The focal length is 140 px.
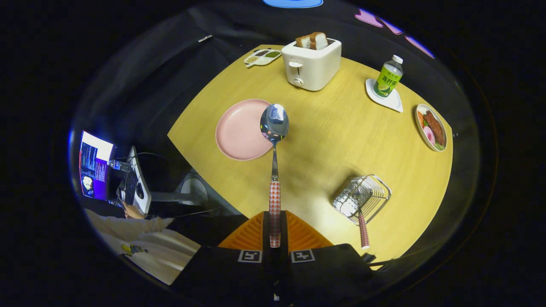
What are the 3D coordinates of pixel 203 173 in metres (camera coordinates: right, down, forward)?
(-0.233, 0.052, 0.398)

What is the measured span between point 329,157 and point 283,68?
0.444m

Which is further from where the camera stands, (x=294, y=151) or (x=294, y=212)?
(x=294, y=151)

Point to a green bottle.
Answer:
(387, 78)

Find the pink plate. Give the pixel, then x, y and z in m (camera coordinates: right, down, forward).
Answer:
(239, 130), at (-0.111, -0.098, 0.399)

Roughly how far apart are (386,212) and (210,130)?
0.603 metres

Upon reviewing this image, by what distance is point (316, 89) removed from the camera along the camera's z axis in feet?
1.186

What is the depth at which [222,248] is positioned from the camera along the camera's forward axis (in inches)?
2.51

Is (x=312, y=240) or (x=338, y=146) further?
(x=338, y=146)

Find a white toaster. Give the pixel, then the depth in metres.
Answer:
[311, 63], 0.256 metres

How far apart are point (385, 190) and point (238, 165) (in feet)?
1.325

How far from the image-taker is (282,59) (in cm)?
47.2

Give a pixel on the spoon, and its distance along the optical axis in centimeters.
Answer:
[274,127], 17.8 centimeters

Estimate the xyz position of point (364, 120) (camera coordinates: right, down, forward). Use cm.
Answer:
(24.6, -12.7, 32.5)

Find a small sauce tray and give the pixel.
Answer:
[261, 56]

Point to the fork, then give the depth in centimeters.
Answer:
(361,223), 18.7 centimeters

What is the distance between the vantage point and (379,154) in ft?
0.964

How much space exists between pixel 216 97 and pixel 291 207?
0.538 meters

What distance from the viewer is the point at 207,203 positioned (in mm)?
1149

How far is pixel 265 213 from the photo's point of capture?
13.2 cm

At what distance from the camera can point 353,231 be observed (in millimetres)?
263

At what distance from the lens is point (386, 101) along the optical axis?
0.308 metres
